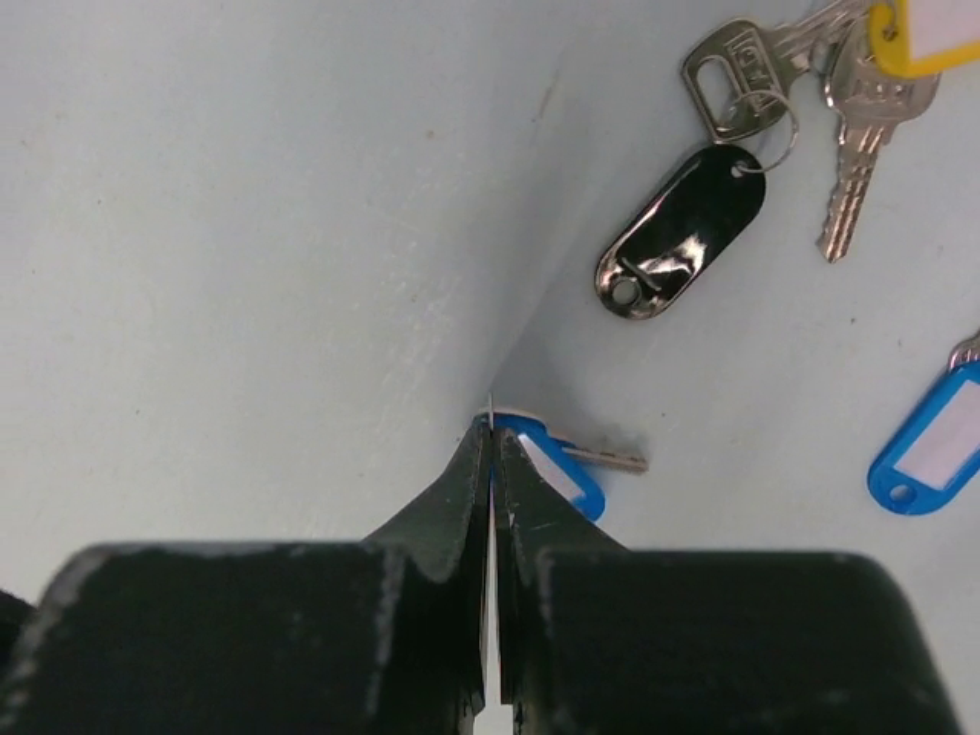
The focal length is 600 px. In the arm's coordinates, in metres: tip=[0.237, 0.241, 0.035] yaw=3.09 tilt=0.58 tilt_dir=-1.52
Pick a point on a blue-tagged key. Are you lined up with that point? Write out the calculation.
Blue-tagged key: at (930, 460)
Going straight down, the gripper lands at: (497, 410)
Error right in the picture ≈ 0.119 m
Error up in the picture ≈ -0.011 m
Picture right, in the arm's axes = (cos(yaw), sin(yaw)) = (cos(3.09), sin(3.09)) = (-0.999, 0.052)
Picture up, in the arm's axes = (-sin(yaw), cos(yaw)) = (-0.052, -0.999)
Move = error right * picture right + error up * picture up = 0.119 * (-0.999, 0.052) + (-0.011) * (-0.052, -0.999) = (-0.118, 0.017) m
Goal = tip + move = (0.237, 0.241) + (-0.118, 0.017) = (0.119, 0.258) m
Length of the move = sqrt((-0.118)^2 + 0.017^2) = 0.119 m
Lined up (within 0.02 m)? 0.119 >= 0.02, so no
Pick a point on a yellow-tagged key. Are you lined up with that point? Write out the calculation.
Yellow-tagged key: at (921, 37)
Going straight down, the gripper lands at: (497, 410)
Error right in the picture ≈ 0.091 m
Error up in the picture ≈ 0.091 m
Picture right, in the arm's axes = (cos(yaw), sin(yaw)) = (cos(3.09), sin(3.09)) = (-0.999, 0.052)
Picture up, in the arm's axes = (-sin(yaw), cos(yaw)) = (-0.052, -0.999)
Move = error right * picture right + error up * picture up = 0.091 * (-0.999, 0.052) + 0.091 * (-0.052, -0.999) = (-0.096, -0.086) m
Goal = tip + move = (0.237, 0.241) + (-0.096, -0.086) = (0.141, 0.155) m
Length of the move = sqrt((-0.096)^2 + (-0.086)^2) = 0.129 m
Lined up (within 0.02 m)? 0.129 >= 0.02, so no
